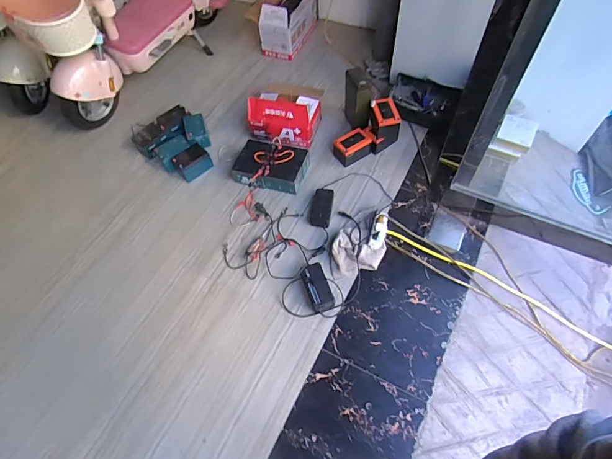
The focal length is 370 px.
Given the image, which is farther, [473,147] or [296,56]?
[296,56]

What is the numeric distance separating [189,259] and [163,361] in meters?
0.391

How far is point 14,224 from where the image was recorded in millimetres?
1599

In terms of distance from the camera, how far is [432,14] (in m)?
1.578

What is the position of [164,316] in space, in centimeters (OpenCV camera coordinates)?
(-52.3, 32.1, 137.9)

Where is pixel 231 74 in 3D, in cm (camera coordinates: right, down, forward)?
(-43.2, -90.1, 217.8)

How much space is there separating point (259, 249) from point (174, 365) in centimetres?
51.6

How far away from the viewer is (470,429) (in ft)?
3.923

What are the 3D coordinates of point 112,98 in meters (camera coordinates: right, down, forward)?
(-0.941, -0.637, 1.814)

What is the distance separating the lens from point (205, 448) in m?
1.140

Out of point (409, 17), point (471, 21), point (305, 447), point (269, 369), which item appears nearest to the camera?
point (305, 447)

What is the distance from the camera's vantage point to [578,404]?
4.377ft

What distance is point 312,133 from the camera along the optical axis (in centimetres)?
179.6

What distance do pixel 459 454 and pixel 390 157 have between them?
119.2 centimetres

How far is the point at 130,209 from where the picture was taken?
1653mm

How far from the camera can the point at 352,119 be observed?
5.818 feet

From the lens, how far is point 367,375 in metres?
1.253

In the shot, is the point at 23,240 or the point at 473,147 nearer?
the point at 473,147

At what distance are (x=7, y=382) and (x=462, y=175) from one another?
6.019 ft

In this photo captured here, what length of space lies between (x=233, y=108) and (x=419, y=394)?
161.5 cm

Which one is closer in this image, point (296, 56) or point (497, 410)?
point (497, 410)

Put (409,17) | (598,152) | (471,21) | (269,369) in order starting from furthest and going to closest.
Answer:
(598,152) → (409,17) → (471,21) → (269,369)

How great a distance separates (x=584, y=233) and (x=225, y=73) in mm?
1946
